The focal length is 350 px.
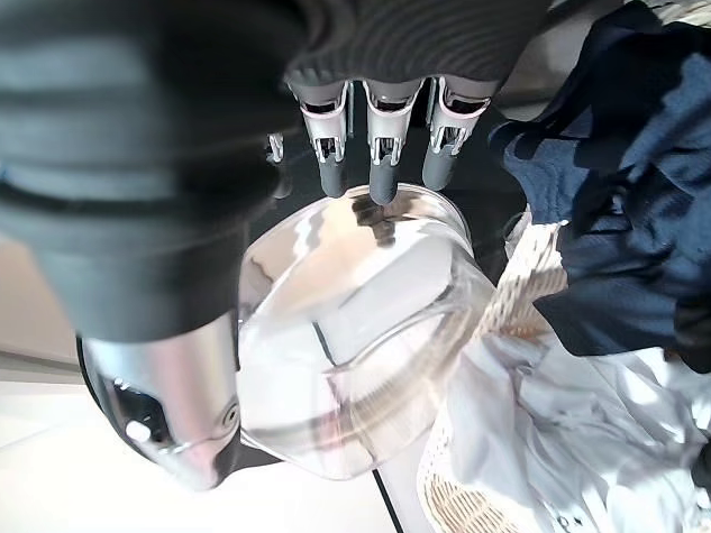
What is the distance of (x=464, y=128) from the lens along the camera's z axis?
12.8cm

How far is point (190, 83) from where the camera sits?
45mm

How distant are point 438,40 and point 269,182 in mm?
42

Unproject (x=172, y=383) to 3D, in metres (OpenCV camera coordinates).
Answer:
(-0.035, 0.022, 0.066)

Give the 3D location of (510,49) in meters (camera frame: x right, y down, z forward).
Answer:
(0.032, -0.045, 0.078)

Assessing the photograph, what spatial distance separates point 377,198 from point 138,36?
14.6cm

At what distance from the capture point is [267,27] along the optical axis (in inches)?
1.98

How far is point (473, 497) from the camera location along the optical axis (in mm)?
368

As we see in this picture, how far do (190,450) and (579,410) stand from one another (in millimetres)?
241

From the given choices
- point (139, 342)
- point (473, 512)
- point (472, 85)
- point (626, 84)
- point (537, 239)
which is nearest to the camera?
point (139, 342)

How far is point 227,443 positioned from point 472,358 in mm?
239

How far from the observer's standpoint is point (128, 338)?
59mm

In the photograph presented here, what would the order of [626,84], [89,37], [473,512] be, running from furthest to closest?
[473,512] > [626,84] > [89,37]

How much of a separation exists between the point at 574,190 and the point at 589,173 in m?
0.011

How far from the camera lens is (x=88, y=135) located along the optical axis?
0.043 metres

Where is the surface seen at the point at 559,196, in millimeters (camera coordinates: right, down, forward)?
(107, -36, 194)

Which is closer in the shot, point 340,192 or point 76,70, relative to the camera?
point 76,70

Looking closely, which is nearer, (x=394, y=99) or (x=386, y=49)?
(x=386, y=49)

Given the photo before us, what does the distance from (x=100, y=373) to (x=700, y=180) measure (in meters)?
0.194

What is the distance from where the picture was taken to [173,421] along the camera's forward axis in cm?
6.9

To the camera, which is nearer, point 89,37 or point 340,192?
point 89,37

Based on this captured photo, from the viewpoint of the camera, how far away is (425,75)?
79 millimetres

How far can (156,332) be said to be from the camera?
2.35 inches
